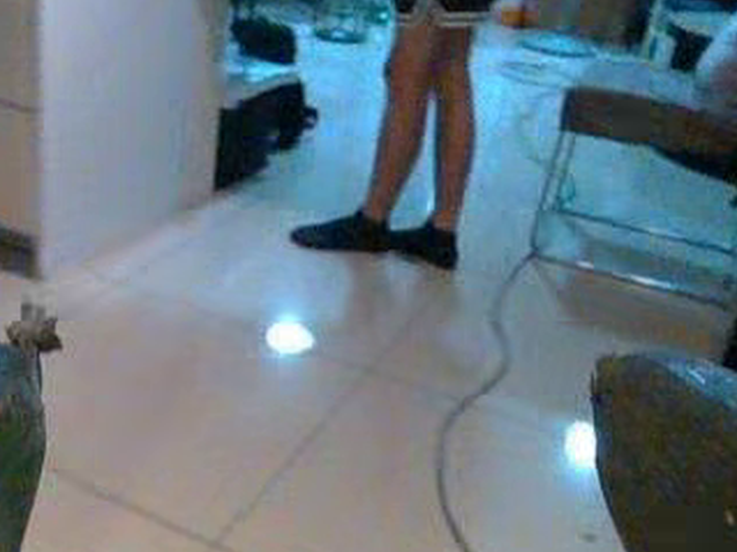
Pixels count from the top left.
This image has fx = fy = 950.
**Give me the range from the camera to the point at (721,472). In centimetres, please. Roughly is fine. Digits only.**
8

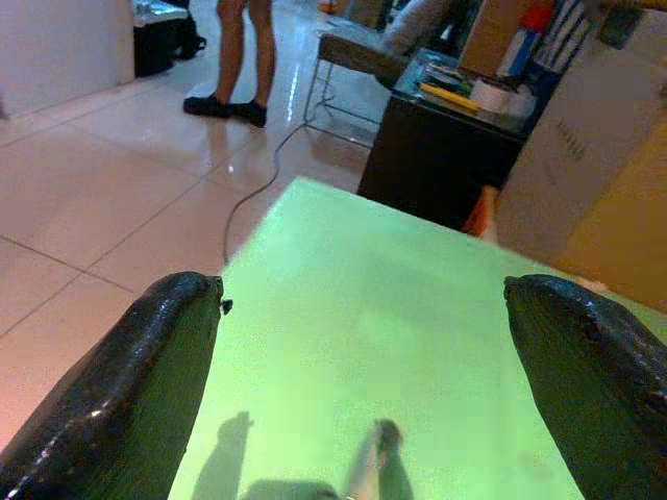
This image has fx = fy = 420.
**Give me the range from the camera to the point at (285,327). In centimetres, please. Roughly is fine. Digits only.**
29

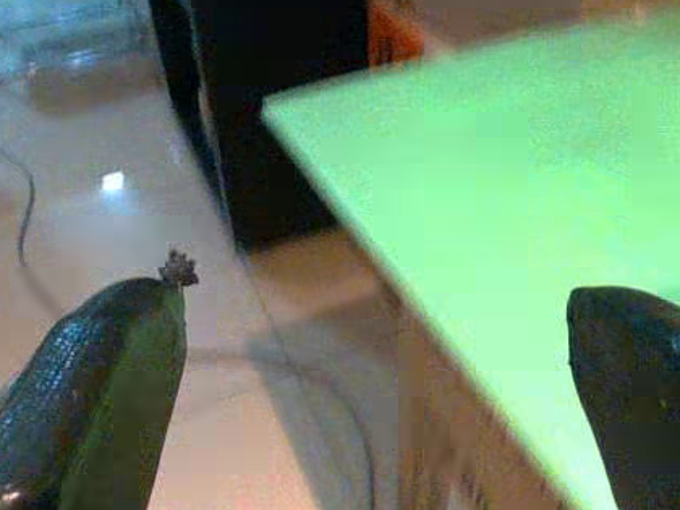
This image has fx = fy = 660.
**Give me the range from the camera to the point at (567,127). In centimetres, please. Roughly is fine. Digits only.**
44

